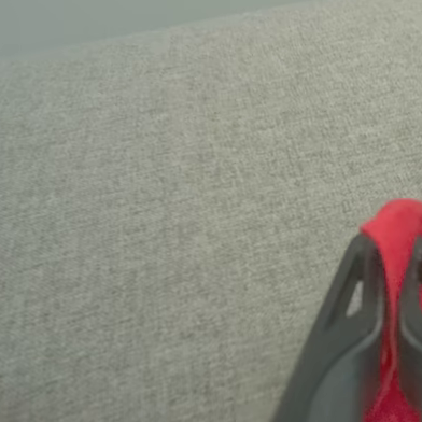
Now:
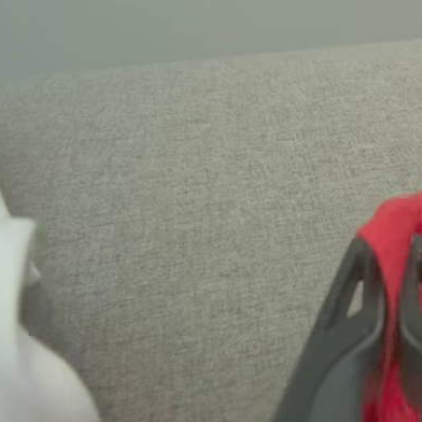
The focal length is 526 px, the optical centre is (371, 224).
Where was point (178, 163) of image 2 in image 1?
[126, 172]
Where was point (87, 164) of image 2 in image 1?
[14, 181]
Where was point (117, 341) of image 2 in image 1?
out of view
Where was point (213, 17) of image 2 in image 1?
out of view
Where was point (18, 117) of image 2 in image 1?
out of view
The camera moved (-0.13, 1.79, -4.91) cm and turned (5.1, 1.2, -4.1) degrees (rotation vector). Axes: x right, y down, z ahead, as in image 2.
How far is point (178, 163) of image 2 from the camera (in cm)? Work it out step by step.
Match in image 1: (126, 172)
Lens distortion: small
Corrected for the turn = (126, 172) rotated by (-5.1, -1.2, 4.1) degrees = (117, 201)
Shift in x = 117 - 178 = -61 px
Pixels from centre = 117 - 371 = -254 px
Depth = (focal length * move right - pixels from centre * move ahead) / shift = (526 * (-0.13) - (-254) * (-4.91)) / (-61) = (-68.38 - 1247.14) / (-61) = -1315.52 / (-61) = 21.6 cm
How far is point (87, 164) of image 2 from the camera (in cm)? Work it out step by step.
Match in image 1: (14, 181)
Lens distortion: too large to triangulate
Depth by eye ≈ 21.7 cm
